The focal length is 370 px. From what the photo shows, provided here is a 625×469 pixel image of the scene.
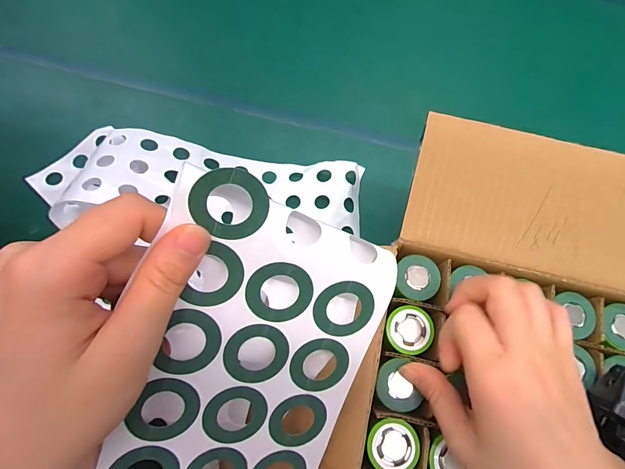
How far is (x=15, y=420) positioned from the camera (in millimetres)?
125

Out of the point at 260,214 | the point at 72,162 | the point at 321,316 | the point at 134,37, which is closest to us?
the point at 260,214

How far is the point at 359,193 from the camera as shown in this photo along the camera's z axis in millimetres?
447

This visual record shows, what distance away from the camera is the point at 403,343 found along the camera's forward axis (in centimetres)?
24.2

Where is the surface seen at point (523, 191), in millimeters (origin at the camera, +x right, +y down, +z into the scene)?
(148, -30, 250)

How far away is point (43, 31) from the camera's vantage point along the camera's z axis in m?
0.52

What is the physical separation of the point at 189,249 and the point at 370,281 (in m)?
0.09

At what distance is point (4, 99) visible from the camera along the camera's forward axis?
491mm

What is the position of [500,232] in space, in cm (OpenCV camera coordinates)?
(13.1, -0.1, 24.9)

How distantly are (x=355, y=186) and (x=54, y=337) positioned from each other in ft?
1.15

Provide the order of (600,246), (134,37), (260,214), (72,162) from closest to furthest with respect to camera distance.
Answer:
(260,214)
(600,246)
(72,162)
(134,37)

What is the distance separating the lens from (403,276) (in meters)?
0.25

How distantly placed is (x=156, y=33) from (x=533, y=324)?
561mm

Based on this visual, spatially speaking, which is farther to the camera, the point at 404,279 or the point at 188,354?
the point at 404,279

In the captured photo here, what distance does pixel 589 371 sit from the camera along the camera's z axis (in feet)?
0.77

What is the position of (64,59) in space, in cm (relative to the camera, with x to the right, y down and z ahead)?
(-31.8, -22.5, 50.7)

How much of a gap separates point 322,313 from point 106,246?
9.8 cm

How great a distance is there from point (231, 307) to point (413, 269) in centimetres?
13.7

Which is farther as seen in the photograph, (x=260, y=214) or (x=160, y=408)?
(x=160, y=408)

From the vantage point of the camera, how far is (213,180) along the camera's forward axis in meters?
0.15

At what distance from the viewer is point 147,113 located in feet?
1.56

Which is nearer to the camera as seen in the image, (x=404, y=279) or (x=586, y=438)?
(x=586, y=438)

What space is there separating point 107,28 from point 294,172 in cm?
33.8
